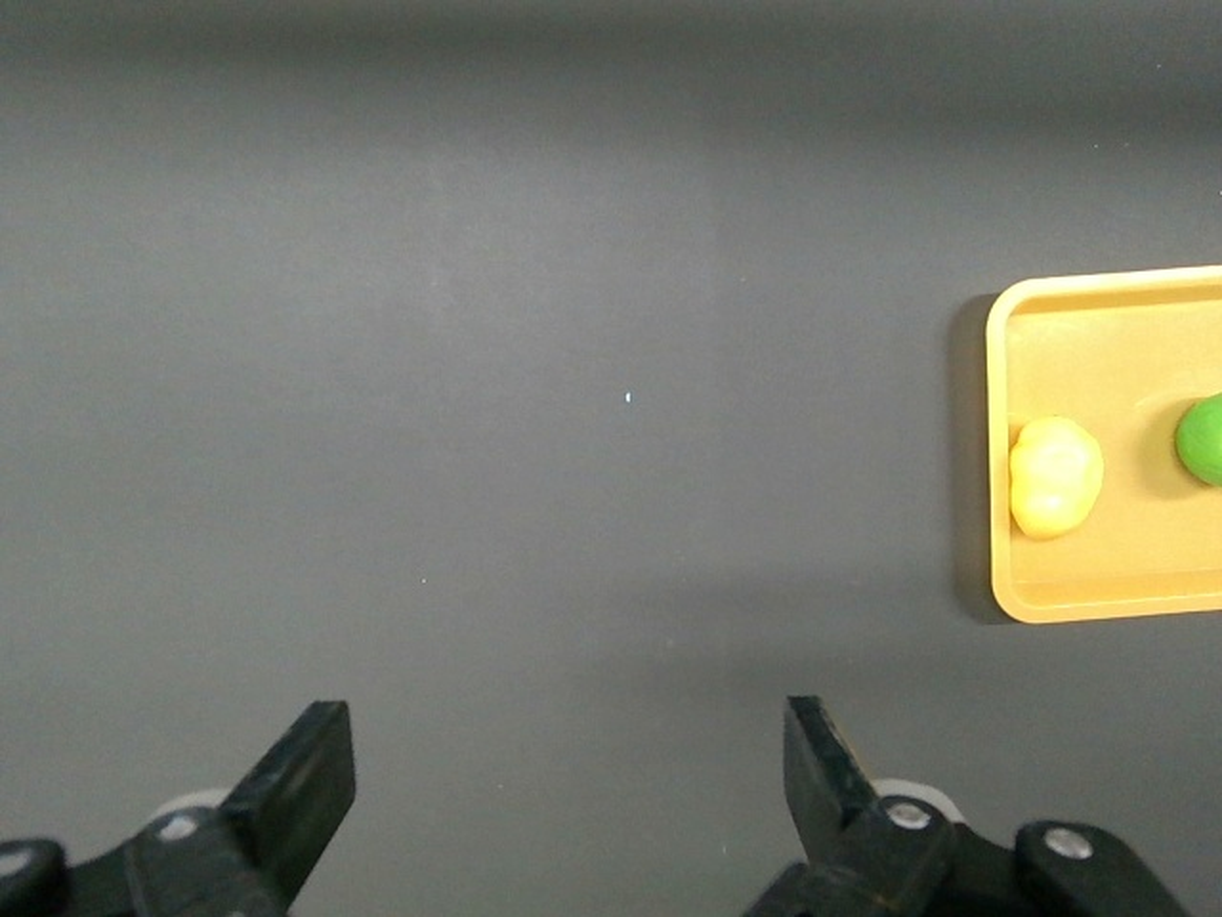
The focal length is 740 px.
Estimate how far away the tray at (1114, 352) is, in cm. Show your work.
True size ≈ 26.2 cm
Edge pixels: (1102, 275), (1111, 616)
Size in pixels = sqrt((1111 - 1102)^2 + (616 - 275)^2) = 341 px
Distance = focal length * true size / size in pixels = 740 * 26.2 / 341 = 56.9 cm
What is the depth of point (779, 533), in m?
0.593
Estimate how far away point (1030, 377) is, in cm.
57.9
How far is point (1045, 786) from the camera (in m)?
0.616
